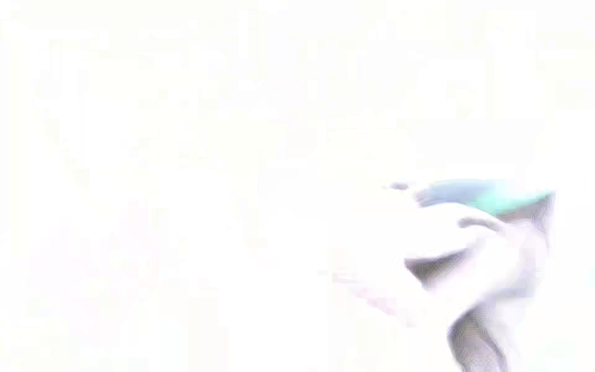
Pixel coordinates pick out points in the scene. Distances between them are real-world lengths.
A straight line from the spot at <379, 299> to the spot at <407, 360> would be 14 mm long.
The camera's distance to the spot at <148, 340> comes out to 57 mm.
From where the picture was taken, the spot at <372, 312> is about 62 mm away.
